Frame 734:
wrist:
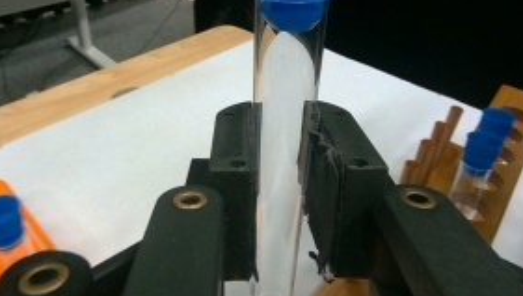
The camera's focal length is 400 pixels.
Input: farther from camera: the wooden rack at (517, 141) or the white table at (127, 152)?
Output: white table
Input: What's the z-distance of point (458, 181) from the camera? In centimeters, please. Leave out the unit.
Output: 22.2
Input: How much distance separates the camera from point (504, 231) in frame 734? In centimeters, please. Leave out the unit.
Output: 33.2
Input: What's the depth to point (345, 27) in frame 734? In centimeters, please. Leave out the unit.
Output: 113.6
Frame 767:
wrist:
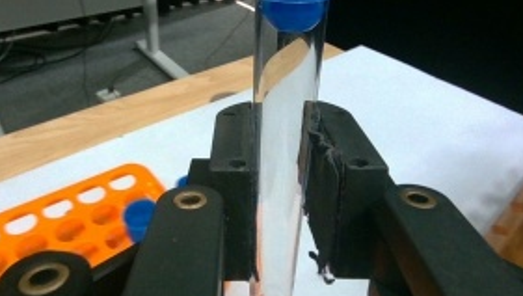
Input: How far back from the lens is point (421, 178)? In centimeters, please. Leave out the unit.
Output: 39.1
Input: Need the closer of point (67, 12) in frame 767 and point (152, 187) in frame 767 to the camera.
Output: point (152, 187) in frame 767
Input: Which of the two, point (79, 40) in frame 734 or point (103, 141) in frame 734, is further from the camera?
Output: point (79, 40) in frame 734
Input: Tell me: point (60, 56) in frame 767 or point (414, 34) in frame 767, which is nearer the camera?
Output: point (414, 34) in frame 767
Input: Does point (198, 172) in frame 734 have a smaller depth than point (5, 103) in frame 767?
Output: Yes.
